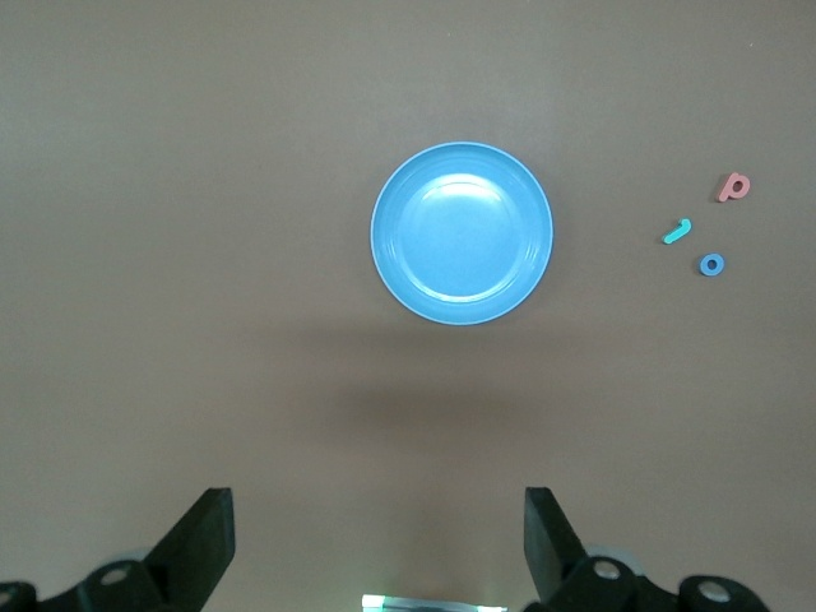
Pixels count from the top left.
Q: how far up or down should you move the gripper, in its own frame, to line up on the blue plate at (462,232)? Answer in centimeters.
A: 11.6 centimeters up
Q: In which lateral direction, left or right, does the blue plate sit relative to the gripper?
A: right
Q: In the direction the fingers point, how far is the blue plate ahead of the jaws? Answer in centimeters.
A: 40.3 centimeters
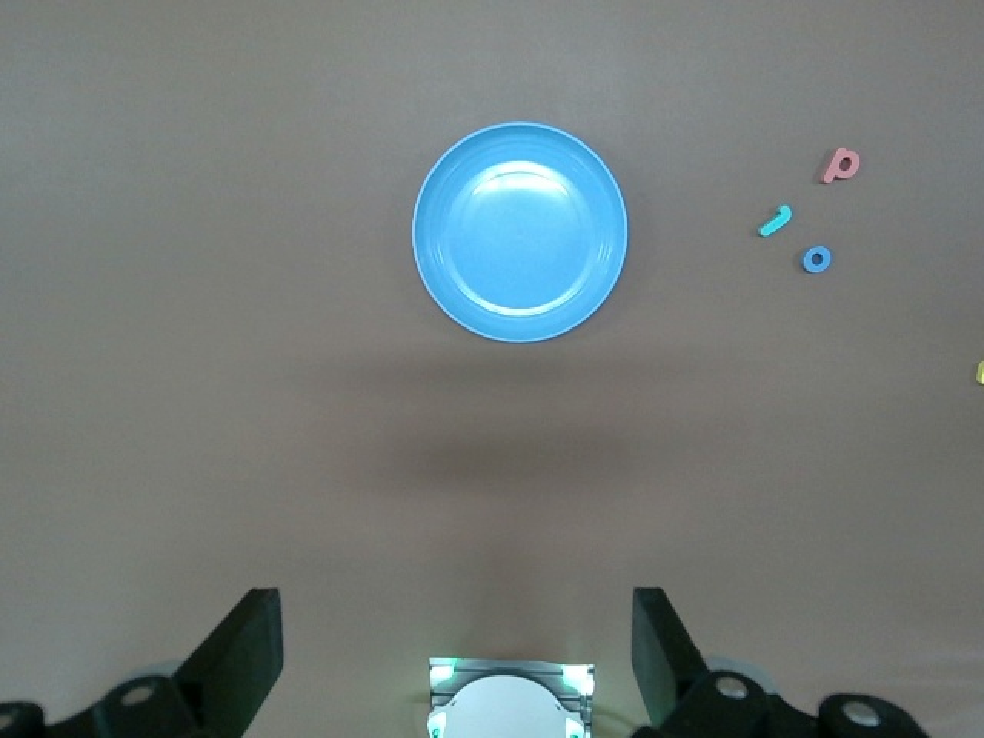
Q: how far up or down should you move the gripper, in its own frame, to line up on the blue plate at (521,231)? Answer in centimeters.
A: 16.3 centimeters up
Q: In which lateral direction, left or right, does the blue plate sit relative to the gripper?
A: right
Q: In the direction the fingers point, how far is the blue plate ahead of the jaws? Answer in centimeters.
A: 41.6 centimeters
